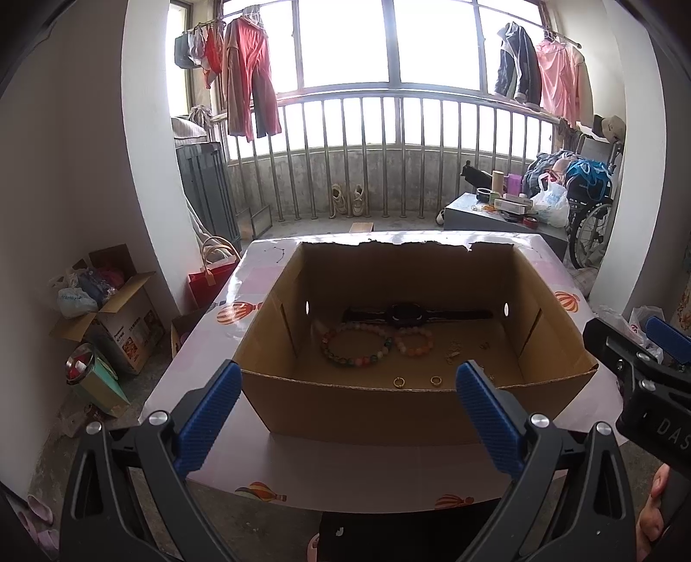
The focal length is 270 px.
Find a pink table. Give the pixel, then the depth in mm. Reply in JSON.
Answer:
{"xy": [346, 471], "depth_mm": 210}

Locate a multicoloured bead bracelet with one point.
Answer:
[356, 346]

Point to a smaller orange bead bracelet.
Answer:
(416, 343)

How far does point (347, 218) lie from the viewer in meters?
2.093

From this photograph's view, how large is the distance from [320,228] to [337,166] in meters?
0.510

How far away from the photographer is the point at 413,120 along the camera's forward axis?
1613 mm

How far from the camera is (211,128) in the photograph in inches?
68.16

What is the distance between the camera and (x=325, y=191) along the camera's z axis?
2020mm

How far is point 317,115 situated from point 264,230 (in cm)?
98.3

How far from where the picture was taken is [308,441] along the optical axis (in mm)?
240

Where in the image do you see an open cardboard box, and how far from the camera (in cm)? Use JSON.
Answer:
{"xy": [389, 411], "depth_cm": 18.2}

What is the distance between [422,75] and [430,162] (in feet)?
2.489

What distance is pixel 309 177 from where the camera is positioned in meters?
1.964

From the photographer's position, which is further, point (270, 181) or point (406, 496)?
point (270, 181)

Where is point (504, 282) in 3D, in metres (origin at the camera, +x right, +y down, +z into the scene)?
(0.230, -0.014, 0.336)

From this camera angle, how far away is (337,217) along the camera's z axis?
213.4cm

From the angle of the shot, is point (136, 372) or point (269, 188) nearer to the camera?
point (136, 372)

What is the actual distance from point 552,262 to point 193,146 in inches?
60.62

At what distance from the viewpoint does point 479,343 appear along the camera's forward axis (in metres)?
0.326

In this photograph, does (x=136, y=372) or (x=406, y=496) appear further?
(x=136, y=372)

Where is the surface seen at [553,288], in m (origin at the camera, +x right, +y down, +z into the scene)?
(0.413, -0.008, 0.410)

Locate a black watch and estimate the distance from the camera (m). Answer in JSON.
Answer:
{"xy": [406, 314], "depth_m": 0.366}
